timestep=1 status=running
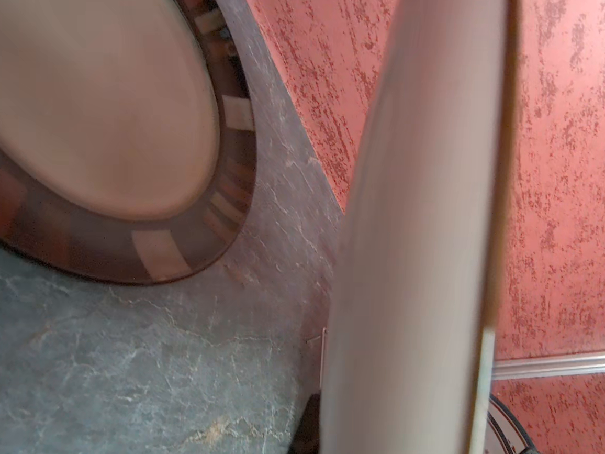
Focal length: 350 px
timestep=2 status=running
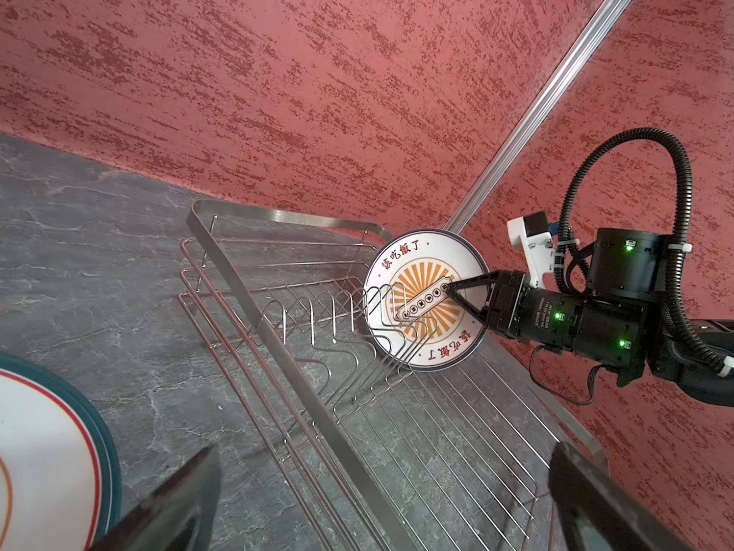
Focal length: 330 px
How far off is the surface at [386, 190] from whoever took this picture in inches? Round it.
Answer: 29
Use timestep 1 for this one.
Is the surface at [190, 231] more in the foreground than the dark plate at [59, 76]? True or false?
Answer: False
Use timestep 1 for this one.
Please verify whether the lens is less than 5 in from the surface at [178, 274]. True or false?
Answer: False
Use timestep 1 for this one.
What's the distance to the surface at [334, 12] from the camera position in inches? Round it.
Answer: 16
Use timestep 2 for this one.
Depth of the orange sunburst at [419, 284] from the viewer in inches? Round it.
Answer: 18
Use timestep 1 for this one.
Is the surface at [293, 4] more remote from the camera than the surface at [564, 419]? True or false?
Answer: False
